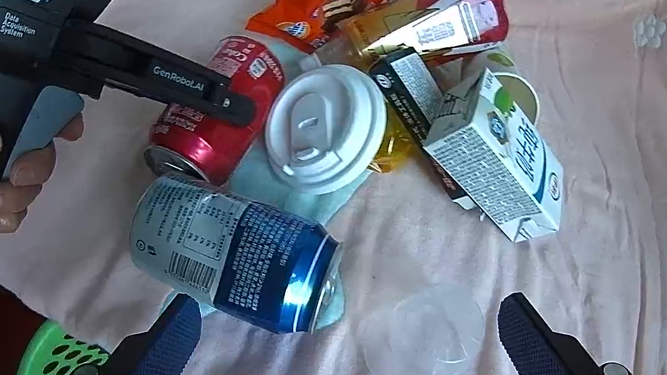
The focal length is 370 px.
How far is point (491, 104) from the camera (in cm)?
21.3
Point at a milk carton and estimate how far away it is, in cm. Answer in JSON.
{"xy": [481, 139], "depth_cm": 19.8}
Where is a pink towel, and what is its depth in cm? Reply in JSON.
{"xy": [634, 125], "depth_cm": 33.5}
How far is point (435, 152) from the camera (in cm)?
22.2
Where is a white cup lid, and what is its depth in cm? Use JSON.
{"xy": [325, 128], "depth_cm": 23.1}
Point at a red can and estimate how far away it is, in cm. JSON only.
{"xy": [192, 144], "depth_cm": 20.3}
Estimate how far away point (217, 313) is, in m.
0.21
